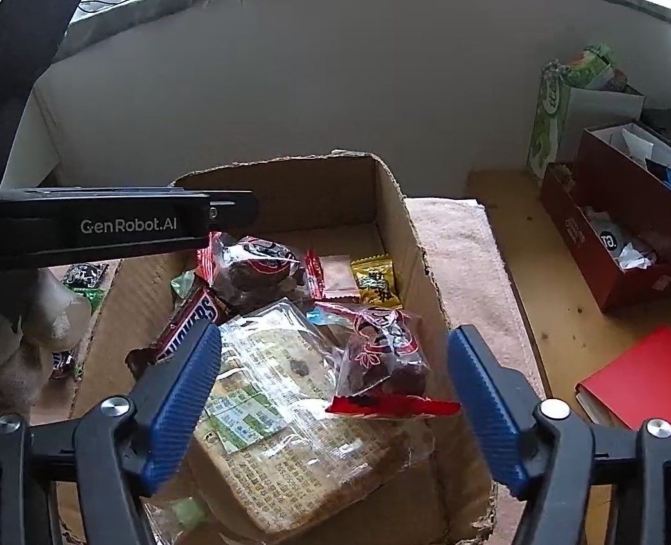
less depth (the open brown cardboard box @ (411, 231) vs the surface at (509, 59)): the open brown cardboard box @ (411, 231)
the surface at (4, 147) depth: 3.2 inches
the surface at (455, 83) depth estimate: 26.3 inches
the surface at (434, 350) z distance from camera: 7.2 inches
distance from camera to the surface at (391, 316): 7.1 inches
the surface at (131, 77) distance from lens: 25.4 inches
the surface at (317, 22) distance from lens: 23.3 inches
